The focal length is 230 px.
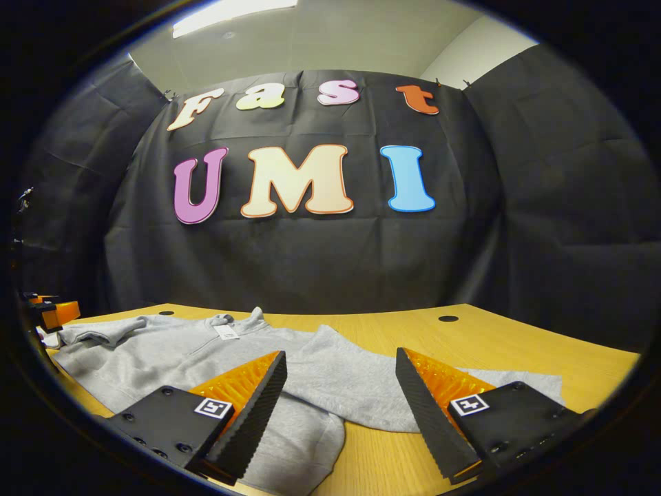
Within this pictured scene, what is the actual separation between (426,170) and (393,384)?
2.522ft

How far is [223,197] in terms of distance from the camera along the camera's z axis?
699 mm

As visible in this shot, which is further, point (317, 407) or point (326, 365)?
point (326, 365)

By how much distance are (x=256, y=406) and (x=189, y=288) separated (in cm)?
81.1

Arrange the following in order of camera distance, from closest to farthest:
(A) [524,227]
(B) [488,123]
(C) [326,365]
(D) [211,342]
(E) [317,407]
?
(E) [317,407] < (C) [326,365] < (D) [211,342] < (A) [524,227] < (B) [488,123]

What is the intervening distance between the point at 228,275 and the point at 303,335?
0.394m

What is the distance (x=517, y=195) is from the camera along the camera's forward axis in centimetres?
63.4

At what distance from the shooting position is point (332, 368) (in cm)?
30.0

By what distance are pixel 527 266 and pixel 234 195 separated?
3.697 feet

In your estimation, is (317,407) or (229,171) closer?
(317,407)

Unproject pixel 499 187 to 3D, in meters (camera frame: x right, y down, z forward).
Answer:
(0.720, -0.304, 0.713)

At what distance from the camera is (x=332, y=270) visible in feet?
2.257

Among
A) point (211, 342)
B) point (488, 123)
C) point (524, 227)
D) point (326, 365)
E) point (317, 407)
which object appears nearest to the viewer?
point (317, 407)

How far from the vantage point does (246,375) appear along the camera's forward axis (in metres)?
0.097

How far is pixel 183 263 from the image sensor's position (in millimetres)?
701

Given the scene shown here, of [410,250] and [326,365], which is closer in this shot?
[326,365]

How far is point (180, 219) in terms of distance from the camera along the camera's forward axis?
701 mm

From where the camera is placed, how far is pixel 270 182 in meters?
0.699

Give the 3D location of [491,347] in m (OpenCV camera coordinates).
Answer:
(0.318, 0.224, 0.311)

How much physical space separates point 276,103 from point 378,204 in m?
0.678

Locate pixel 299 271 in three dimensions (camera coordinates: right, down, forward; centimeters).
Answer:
(-9.7, 8.4, 68.9)

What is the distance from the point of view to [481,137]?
0.735 m

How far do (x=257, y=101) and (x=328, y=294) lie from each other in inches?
38.19
